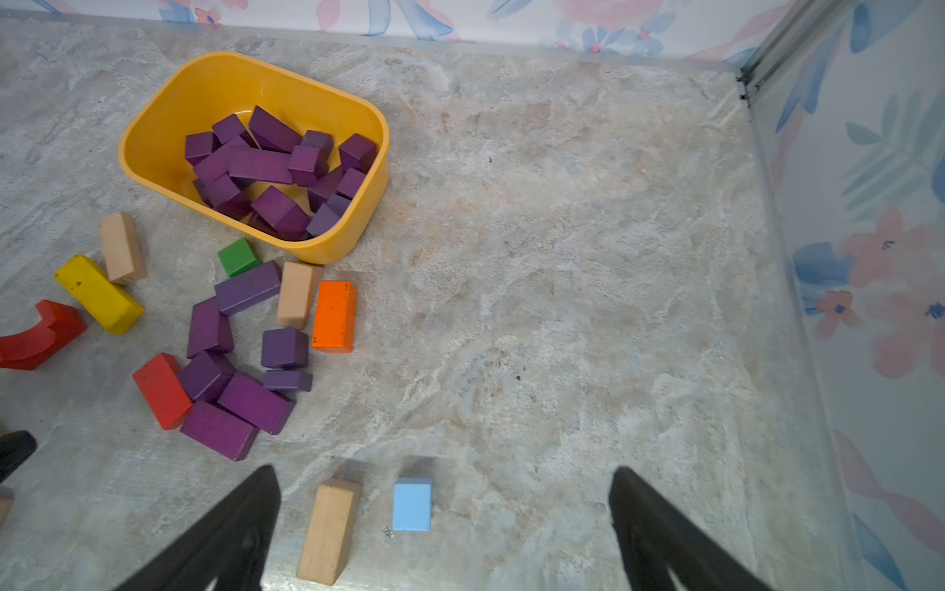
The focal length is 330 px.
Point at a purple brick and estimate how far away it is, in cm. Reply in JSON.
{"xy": [218, 429], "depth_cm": 29.9}
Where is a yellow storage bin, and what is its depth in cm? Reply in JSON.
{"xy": [221, 82], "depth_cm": 37.6}
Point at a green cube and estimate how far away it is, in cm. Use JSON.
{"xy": [237, 257], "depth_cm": 35.0}
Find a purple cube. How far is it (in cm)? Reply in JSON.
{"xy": [273, 134], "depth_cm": 36.8}
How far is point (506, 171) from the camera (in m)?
0.404
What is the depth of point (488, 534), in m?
0.291
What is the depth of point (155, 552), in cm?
28.5
